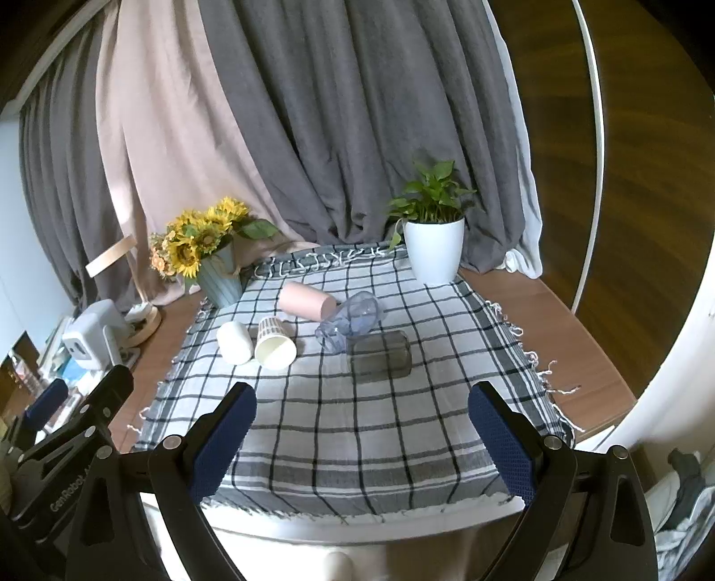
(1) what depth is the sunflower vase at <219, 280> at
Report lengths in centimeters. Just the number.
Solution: 63.2
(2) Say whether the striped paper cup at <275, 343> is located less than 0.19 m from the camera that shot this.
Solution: no
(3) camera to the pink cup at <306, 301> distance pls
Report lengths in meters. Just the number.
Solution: 0.541
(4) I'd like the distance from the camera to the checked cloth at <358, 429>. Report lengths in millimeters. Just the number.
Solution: 351
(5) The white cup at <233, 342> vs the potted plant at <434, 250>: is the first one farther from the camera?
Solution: no
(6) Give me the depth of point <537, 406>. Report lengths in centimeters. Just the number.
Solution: 31.7
